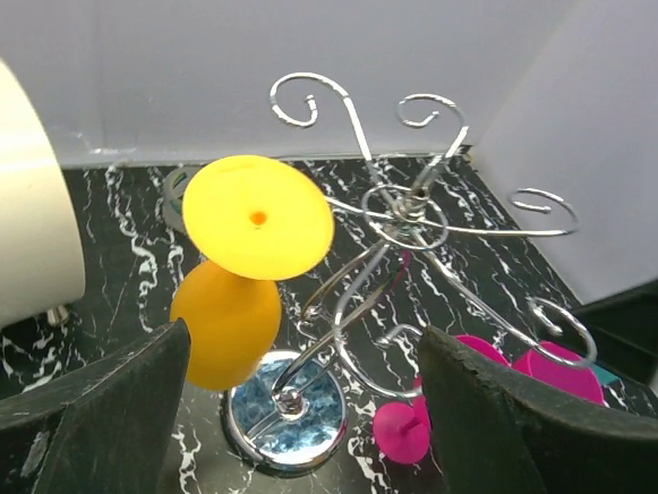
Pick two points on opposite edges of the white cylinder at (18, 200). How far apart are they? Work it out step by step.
True size ≈ 20.7 cm
Endpoints: (18, 84), (18, 320)
Size in the image = 320 − 84 = 236 px
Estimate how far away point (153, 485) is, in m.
0.117
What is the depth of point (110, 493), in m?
0.091
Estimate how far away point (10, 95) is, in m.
0.346
